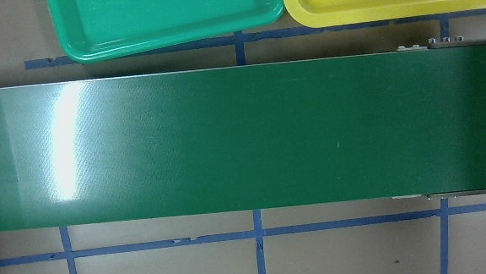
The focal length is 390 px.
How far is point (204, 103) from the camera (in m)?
0.395
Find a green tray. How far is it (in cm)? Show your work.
Location: (114, 9)
Edge pixels: (51, 10), (282, 10)
Size in the image = 282 − 51 = 231 px
Real size ≈ 24.6 cm
Distance = focal length × real size / size in the image = 390 × 24.6 / 231 = 41.5 cm
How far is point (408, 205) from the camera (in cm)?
49.5
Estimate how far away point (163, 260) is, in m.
0.508
